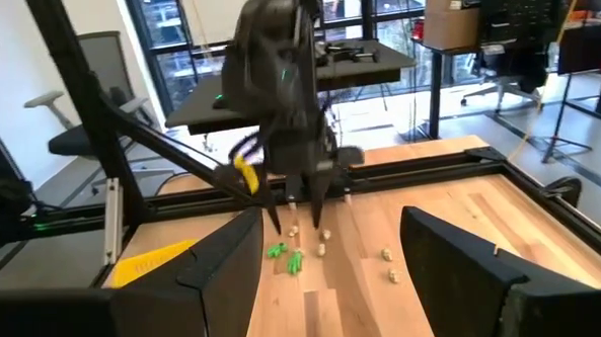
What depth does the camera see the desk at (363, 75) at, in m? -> 0.97
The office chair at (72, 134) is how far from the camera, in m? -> 2.23
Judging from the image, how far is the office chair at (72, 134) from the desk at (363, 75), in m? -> 2.14
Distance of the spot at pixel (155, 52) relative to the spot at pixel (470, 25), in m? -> 2.87
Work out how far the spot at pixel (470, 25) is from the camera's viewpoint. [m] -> 2.01
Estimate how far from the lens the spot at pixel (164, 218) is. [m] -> 0.65
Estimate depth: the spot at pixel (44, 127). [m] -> 2.64
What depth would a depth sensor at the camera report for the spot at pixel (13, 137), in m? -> 2.42
